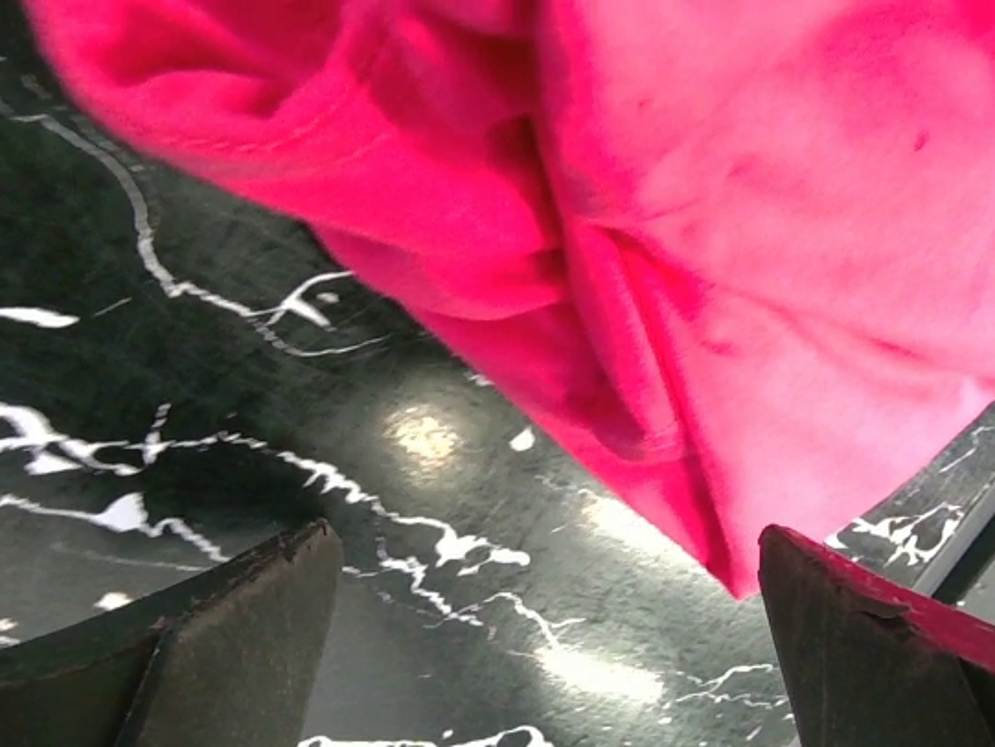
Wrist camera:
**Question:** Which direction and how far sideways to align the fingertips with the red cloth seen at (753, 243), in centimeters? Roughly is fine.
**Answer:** right by 3

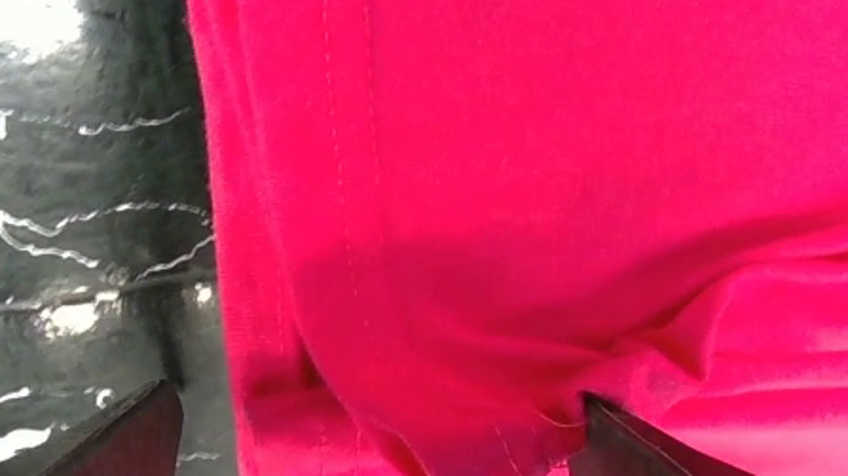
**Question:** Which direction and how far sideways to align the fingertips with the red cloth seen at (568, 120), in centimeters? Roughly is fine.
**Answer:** right by 4

